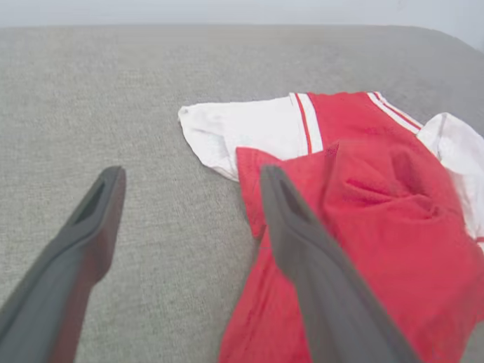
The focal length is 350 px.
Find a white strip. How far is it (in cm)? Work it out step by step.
Pixel: (384, 107)
Endpoints: (367, 93), (417, 133)
Size in pixels = sqrt((417 - 367)^2 + (133 - 93)^2) = 64 px
Actual size ≈ 6.3 cm
Distance = focal length * actual size / size in pixels = 350 * 6.3 / 64 = 34.5 cm
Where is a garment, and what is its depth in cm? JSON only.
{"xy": [352, 160], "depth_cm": 22.0}
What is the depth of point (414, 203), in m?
0.200
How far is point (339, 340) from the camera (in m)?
0.058
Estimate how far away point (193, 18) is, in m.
0.652
